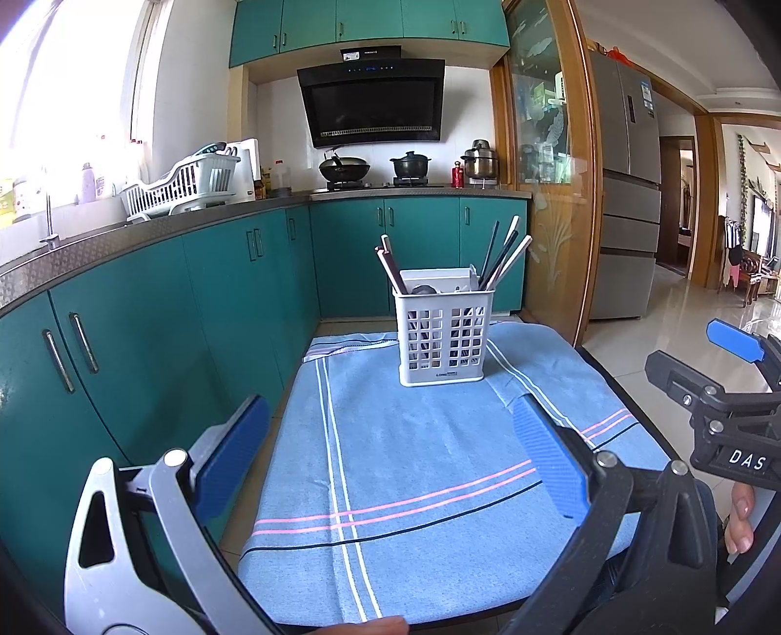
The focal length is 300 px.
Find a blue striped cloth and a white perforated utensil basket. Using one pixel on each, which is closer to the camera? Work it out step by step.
Blue striped cloth: pixel (402, 501), depth ≈ 27.8 cm
White perforated utensil basket: pixel (443, 329), depth ≈ 43.2 cm
Comparison: 27.8 < 43.2
Closer to the camera: blue striped cloth
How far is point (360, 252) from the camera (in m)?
1.697
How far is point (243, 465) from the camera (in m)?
0.087
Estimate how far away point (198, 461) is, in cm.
6.8
